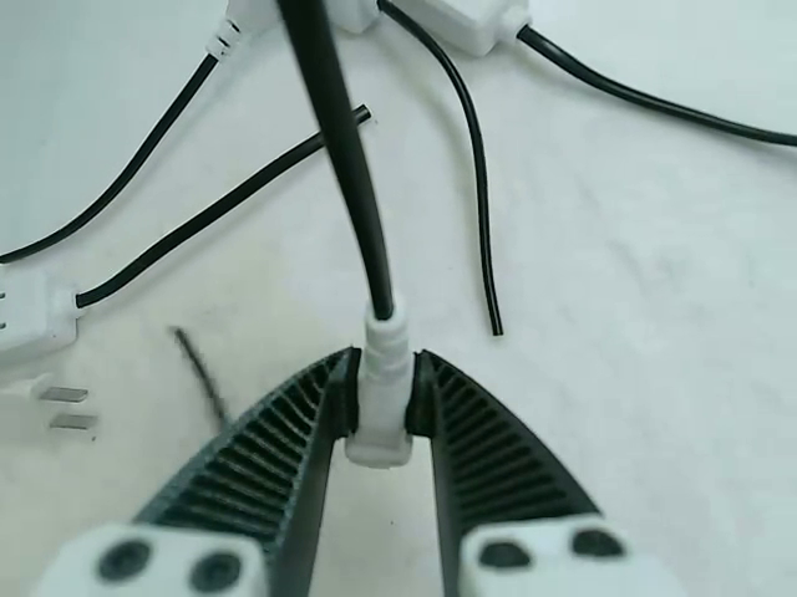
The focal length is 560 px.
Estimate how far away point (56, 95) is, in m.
0.256
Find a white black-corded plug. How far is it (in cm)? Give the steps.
Location: (379, 437)
Edge pixels: (359, 377), (411, 384)
Apparent size = sqrt((411 - 359)^2 + (384 - 377)^2) = 52 px
True size: about 1.2 cm
Depth = focal length * true size / apparent size = 560 * 1.2 / 52 = 12.9 cm
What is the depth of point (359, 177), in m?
0.086
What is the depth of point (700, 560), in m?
0.152
